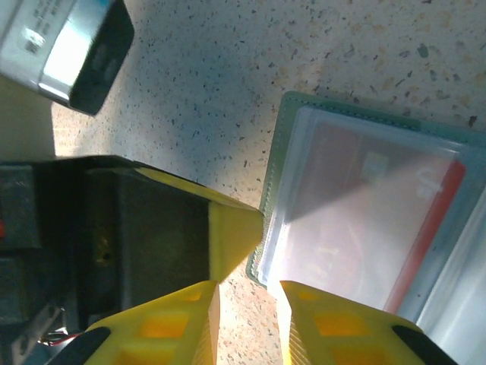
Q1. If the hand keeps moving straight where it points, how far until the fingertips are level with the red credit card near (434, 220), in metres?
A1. approx. 0.016m

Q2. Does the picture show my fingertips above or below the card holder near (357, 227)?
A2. below

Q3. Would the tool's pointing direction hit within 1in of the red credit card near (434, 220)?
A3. no

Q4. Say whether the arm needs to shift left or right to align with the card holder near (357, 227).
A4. right

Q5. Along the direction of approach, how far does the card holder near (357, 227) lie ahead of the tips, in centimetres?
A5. approx. 2.9cm

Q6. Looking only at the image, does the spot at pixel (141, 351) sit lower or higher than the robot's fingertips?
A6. lower

